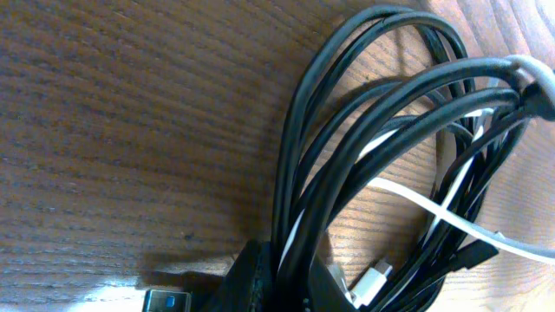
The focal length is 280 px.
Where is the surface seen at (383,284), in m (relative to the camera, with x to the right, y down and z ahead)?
(0.056, 0.069, 0.150)

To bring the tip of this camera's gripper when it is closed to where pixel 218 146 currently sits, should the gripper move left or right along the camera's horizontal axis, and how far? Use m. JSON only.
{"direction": "left", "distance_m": 0.017}

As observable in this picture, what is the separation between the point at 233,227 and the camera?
95 mm

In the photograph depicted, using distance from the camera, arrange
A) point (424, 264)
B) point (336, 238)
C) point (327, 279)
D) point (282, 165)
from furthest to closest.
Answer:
1. point (424, 264)
2. point (336, 238)
3. point (282, 165)
4. point (327, 279)

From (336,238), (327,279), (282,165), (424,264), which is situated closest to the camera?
(327,279)

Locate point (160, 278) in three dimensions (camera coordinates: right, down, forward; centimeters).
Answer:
(-3.7, 3.8, 8.7)

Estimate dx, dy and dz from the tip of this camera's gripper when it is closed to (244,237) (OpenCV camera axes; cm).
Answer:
(-1.1, -0.5, 0.4)

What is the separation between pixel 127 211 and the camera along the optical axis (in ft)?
0.249

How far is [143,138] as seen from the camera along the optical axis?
7.3 cm

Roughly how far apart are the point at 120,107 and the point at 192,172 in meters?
0.026

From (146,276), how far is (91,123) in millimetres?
48

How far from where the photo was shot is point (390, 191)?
0.448ft

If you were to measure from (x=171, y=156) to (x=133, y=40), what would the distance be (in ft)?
0.099

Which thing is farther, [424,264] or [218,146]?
[424,264]

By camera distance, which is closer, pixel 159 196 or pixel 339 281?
pixel 159 196

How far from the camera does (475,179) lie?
14.8 cm

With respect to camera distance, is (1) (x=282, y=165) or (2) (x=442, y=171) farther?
(2) (x=442, y=171)

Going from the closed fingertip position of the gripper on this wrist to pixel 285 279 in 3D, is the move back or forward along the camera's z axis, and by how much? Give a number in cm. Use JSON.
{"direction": "back", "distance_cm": 1.7}

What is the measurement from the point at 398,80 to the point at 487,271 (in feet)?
0.794

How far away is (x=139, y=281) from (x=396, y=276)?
0.132 m

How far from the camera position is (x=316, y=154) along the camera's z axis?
0.324 ft

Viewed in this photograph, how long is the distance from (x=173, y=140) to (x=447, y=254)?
0.155 m

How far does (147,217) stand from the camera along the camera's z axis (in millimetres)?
79

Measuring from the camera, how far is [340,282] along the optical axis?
13.5 cm

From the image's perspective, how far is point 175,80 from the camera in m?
0.073

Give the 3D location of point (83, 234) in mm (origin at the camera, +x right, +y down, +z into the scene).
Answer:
(-51, 20, 72)

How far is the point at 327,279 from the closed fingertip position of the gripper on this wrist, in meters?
0.031
